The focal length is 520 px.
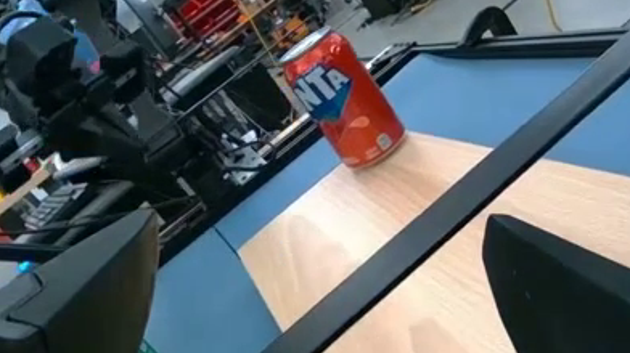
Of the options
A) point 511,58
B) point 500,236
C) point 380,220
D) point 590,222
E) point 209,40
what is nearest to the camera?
point 500,236

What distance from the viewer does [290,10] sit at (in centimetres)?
441.0

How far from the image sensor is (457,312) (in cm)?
25.3

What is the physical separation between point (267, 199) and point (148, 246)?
61.4 cm

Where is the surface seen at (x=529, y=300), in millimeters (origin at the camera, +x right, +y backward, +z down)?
(36, -91, 21)

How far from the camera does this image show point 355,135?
45.3 cm

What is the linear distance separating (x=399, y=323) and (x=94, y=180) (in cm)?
118.3

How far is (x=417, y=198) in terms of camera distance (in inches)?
14.60

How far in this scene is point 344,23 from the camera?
4365 mm

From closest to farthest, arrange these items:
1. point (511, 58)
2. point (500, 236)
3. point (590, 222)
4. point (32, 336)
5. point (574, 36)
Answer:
point (32, 336)
point (500, 236)
point (590, 222)
point (574, 36)
point (511, 58)

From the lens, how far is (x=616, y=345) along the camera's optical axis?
2.82 inches

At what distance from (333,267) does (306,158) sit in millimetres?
406

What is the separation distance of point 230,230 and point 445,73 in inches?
14.05

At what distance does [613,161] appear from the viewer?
354 millimetres

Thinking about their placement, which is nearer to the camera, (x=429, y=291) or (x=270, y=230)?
(x=429, y=291)

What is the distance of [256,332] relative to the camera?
16.86 inches

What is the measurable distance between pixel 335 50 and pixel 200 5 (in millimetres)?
4087

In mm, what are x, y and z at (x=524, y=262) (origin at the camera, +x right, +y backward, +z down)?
(36, -92, 15)

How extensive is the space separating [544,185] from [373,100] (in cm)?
18.6

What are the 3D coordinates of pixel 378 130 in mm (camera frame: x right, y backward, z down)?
(54, -450, -40)

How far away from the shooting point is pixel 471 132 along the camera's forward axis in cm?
53.7

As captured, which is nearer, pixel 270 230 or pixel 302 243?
pixel 302 243
